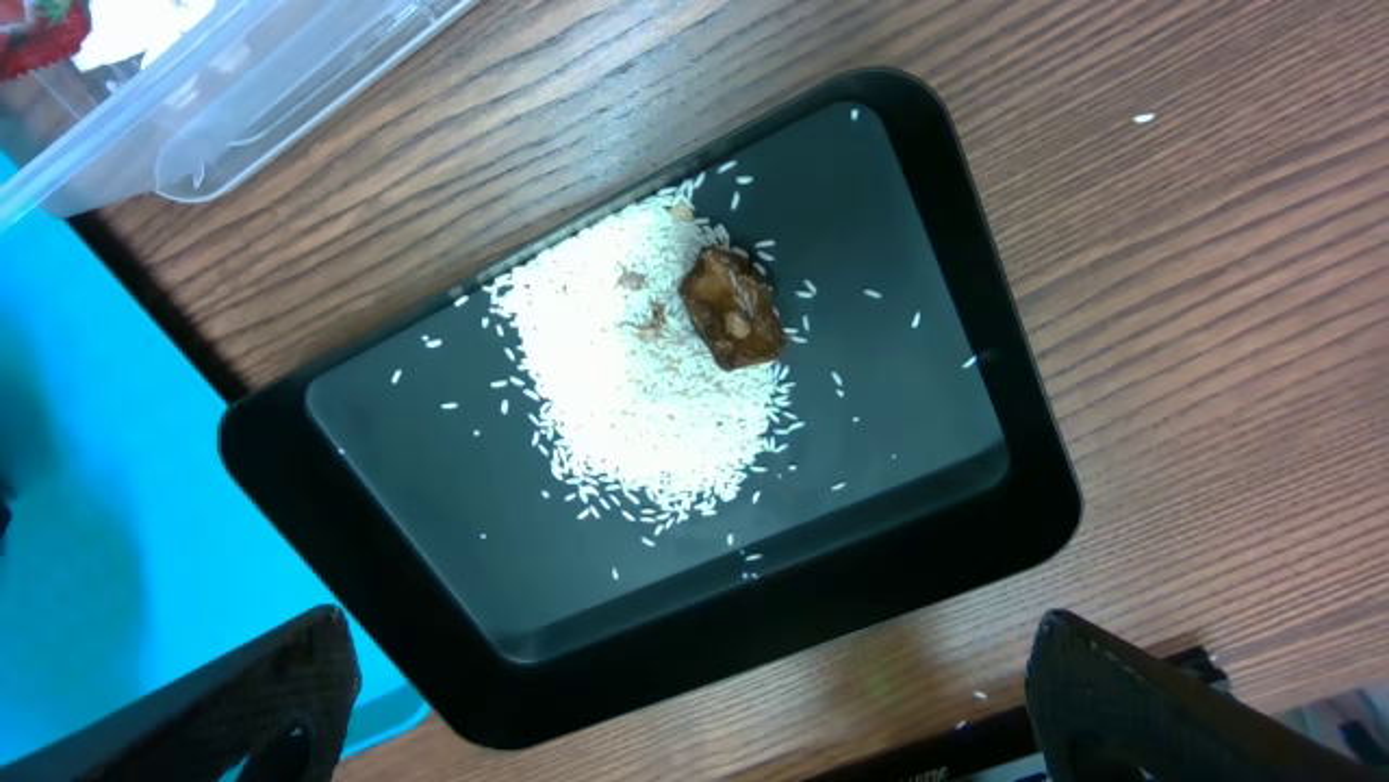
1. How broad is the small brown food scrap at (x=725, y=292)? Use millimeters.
Close to 28mm.
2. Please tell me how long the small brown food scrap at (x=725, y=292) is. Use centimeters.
Approximately 4.3cm.
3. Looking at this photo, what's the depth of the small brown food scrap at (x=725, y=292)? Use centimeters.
Approximately 24.0cm.
